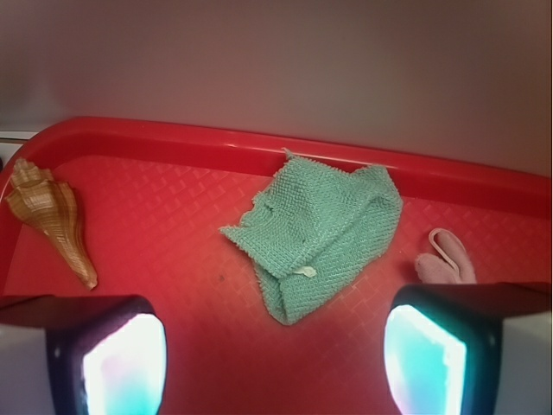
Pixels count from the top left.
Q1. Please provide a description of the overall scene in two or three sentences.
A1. The photograph shows a red tray with a textured base, on which a crumpled green cloth, a brown spiral shell and a small pink item that appears soft are resting. A plain grey surface lies behind the tray. Two gripper fingers with bright, bluish-white glowing areas are visible at the lower edge.

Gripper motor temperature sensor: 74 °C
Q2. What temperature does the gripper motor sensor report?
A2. 74 °C

Q3. Is the distance from the camera to the spot at pixel <71, 192> smaller than the distance from the camera to the cloth at <314, 238>?
A3. No.

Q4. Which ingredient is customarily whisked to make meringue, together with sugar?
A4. Egg whites

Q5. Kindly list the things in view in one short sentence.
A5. A red tray, a green cloth, a brown spiral shell, a small pink item and two gripper fingers are in view.

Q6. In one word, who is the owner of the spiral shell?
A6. Unknown

Q7. Judging from the image, how far is the cloth at <314, 238> from the spot at pixel <319, 334> (centimeters)? Leave out the unit.
A7. 5.1

